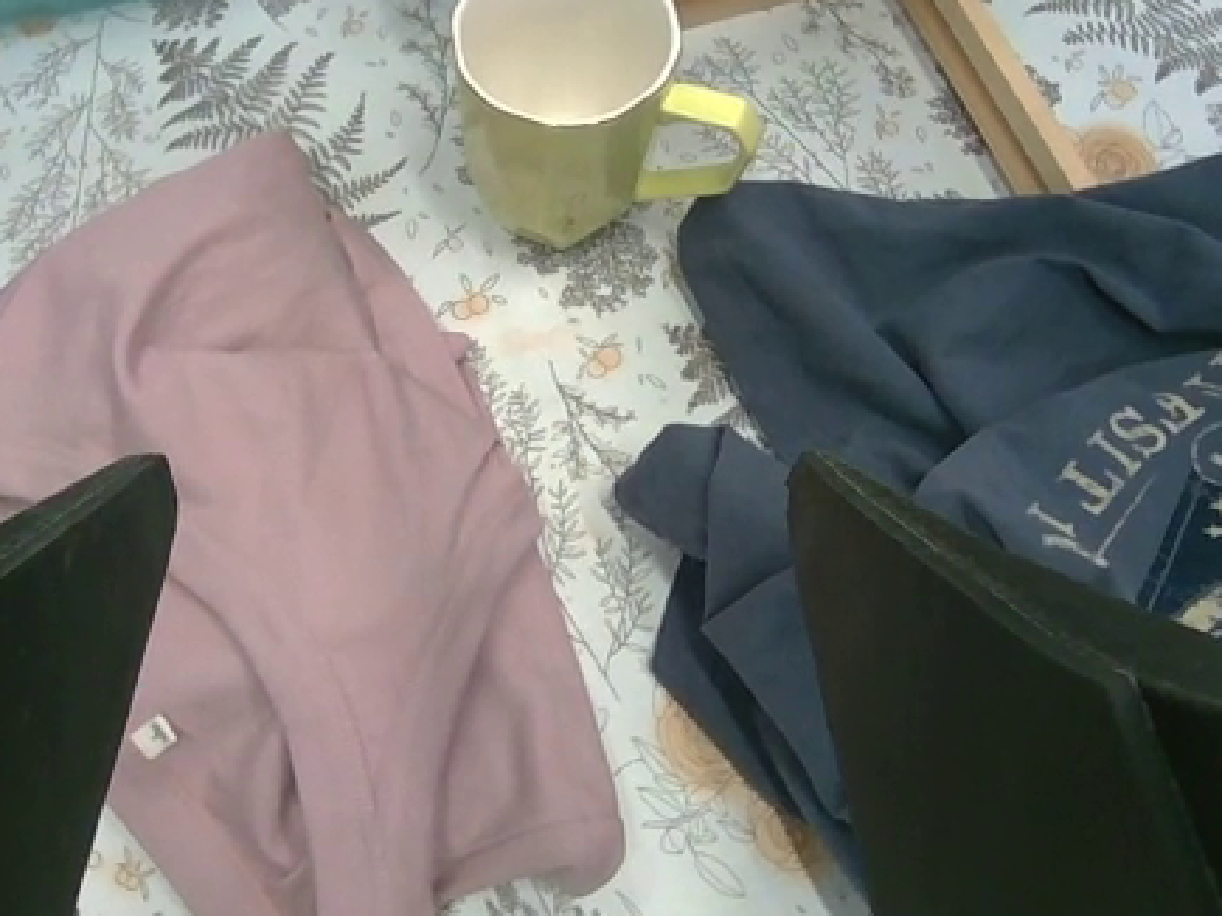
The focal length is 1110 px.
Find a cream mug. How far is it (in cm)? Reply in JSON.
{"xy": [563, 26], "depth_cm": 42.0}
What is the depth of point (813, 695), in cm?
35.8
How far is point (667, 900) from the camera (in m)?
0.385
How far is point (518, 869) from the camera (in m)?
0.372
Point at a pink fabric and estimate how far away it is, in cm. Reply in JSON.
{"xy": [358, 667], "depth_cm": 38.1}
